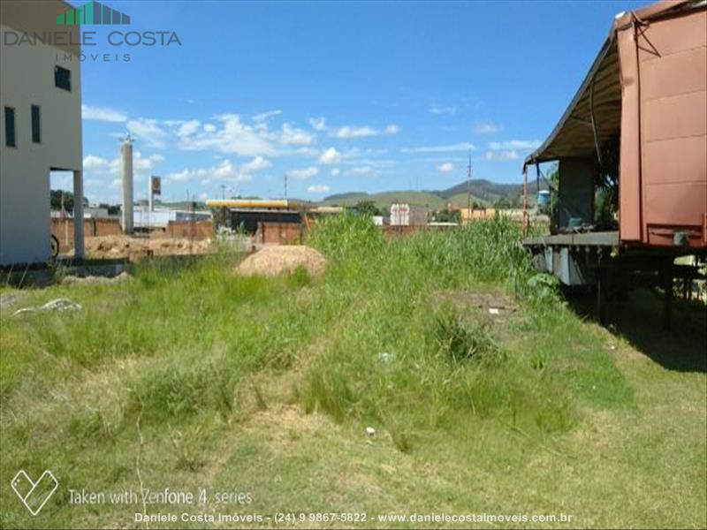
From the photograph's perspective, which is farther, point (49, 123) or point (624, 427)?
point (49, 123)

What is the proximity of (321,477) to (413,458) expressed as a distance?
0.74 metres

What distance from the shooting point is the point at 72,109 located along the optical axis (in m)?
21.2

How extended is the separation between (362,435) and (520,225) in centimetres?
946

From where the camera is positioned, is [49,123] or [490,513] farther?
[49,123]

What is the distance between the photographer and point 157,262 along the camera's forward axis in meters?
12.8

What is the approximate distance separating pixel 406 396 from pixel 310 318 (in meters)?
2.77

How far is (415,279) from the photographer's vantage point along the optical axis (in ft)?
33.0

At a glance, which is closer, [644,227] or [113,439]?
[113,439]

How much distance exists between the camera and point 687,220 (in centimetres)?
590

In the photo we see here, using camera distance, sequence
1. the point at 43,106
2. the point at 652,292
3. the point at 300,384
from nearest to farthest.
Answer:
the point at 300,384 → the point at 652,292 → the point at 43,106

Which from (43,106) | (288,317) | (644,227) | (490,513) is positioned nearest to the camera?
(490,513)

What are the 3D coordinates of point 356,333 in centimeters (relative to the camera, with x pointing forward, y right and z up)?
(667, 3, -75)

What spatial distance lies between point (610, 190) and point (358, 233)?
222 inches

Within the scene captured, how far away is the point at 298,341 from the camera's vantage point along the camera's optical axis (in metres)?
6.53

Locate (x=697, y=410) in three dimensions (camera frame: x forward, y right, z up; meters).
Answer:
(5.52, 3.14, -1.33)

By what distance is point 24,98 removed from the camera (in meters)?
18.6

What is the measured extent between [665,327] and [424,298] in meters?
3.37

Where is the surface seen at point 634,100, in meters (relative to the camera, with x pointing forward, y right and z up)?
(6.42, 2.97, 1.75)

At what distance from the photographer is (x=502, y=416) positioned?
16.2 feet

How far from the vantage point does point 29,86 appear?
1888 cm

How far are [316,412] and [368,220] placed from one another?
10.6m

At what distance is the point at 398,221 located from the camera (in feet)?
89.5
